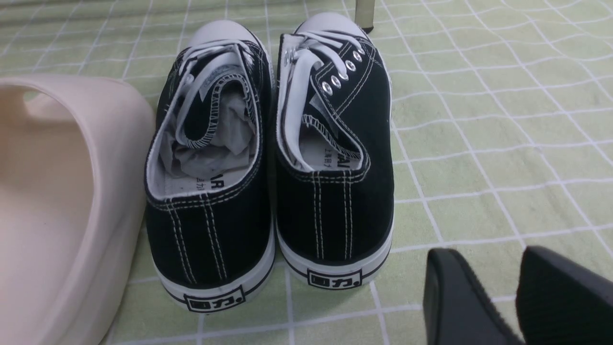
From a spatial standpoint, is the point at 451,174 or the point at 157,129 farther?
the point at 451,174

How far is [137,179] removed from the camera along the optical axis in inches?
9.91

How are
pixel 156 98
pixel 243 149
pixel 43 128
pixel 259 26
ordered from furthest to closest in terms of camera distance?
1. pixel 259 26
2. pixel 156 98
3. pixel 43 128
4. pixel 243 149

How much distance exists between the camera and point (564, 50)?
1.373ft

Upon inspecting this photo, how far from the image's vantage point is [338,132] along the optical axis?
0.20 m

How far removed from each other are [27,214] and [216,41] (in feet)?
0.56

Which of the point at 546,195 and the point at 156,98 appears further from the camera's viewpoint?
the point at 156,98

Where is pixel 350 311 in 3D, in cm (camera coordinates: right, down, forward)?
(1.9, 6.9, 23.0)

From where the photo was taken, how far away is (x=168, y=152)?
0.700ft

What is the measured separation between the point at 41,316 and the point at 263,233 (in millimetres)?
129

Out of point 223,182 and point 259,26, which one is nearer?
point 223,182

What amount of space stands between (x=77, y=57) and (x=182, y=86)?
293mm

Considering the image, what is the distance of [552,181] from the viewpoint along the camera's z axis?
29.4 centimetres

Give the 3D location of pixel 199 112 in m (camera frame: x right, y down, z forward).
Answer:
(-0.061, -0.035, 0.228)

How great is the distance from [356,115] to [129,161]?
13.0 cm

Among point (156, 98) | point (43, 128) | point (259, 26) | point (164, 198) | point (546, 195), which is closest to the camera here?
point (164, 198)

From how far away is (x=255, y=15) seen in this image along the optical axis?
19.63 inches

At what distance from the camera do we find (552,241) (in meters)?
0.26

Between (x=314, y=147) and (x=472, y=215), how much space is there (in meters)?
0.12

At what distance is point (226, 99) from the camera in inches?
9.26

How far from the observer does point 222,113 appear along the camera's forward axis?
0.24 metres

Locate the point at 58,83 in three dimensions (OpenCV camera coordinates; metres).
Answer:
(-0.143, -0.054, 0.242)

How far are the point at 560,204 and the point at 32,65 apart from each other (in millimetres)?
490
